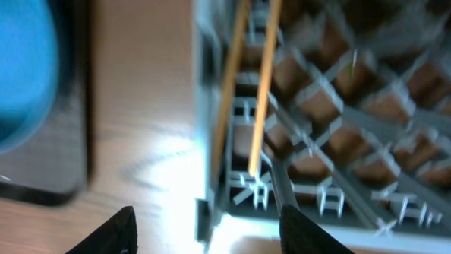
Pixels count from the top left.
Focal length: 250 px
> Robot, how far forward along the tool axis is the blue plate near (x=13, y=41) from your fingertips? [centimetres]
18.8 cm.
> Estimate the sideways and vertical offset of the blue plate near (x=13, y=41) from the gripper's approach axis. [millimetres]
197 mm to the left, then 56 mm up.
